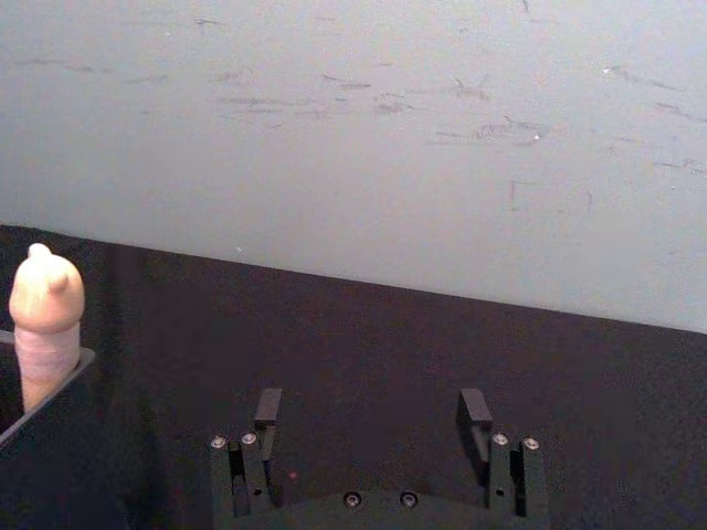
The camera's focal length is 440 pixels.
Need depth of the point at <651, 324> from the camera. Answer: 39.7 cm
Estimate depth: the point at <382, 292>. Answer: 41.0 cm
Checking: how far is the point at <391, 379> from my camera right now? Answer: 31.5 cm
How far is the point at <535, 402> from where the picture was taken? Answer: 30.4 cm
